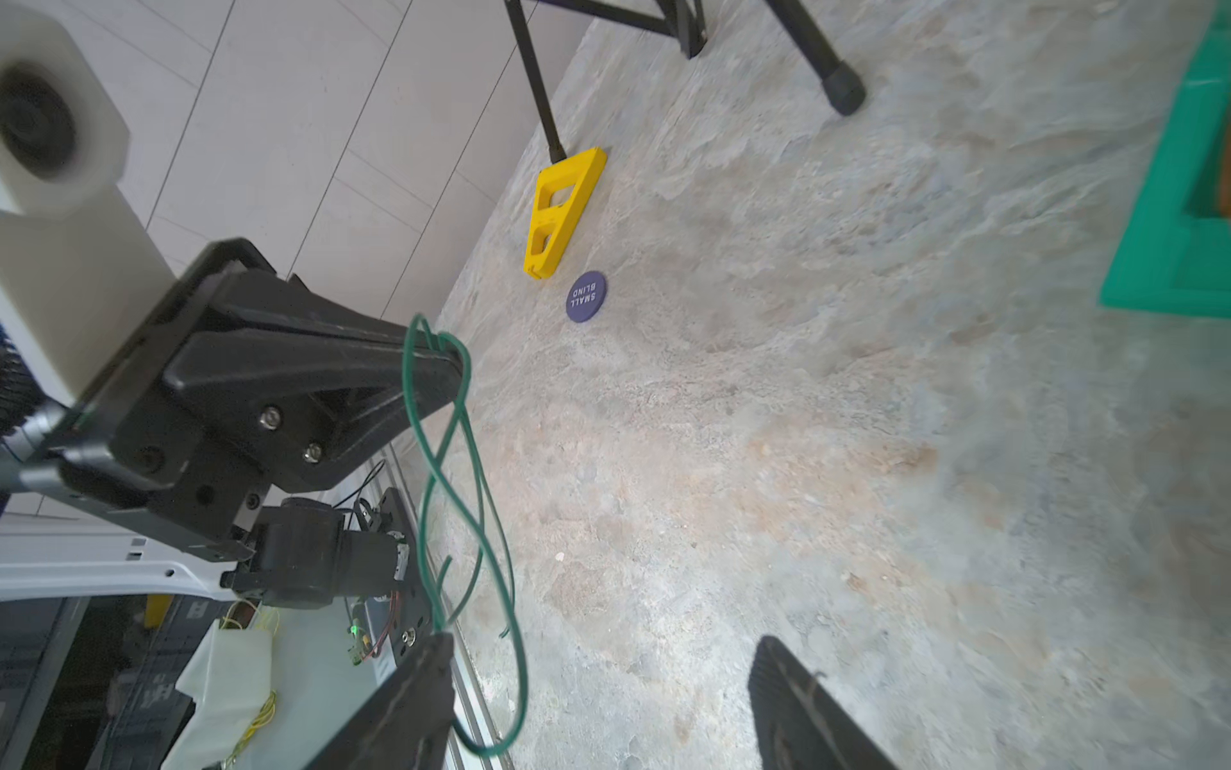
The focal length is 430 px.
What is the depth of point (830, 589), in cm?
22.0
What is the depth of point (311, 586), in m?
0.398
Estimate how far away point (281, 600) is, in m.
0.389
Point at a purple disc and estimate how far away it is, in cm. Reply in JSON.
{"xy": [587, 292], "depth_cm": 41.9}
